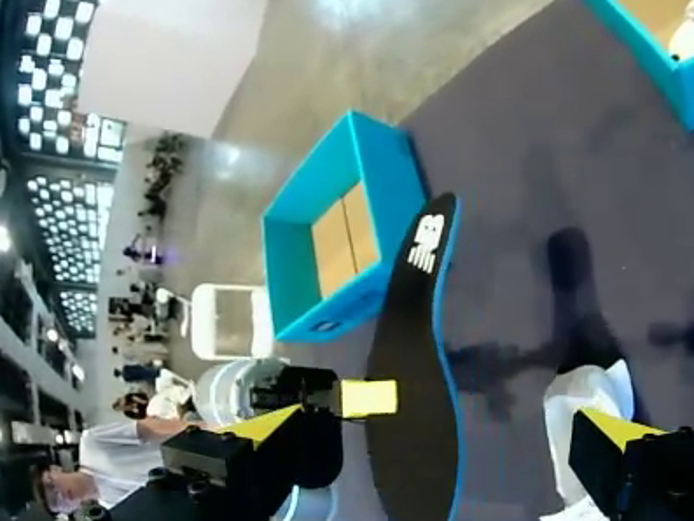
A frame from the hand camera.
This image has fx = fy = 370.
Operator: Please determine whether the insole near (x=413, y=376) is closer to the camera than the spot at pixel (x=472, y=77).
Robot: Yes
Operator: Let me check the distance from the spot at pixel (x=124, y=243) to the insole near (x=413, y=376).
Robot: Looks like 7740 mm.
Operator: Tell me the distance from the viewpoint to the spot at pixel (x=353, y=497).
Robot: The camera is 721 mm from the spot at pixel (x=353, y=497).
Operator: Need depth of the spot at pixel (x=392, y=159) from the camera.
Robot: Estimated at 610 mm.
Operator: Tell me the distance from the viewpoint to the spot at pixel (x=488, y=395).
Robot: Roughly 477 mm from the viewpoint.
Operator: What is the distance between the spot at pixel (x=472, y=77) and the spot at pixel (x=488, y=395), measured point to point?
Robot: Close to 532 mm.
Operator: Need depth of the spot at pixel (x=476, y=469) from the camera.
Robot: 476 mm or so.
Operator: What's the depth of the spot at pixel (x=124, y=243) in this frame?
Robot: 6449 mm or so.
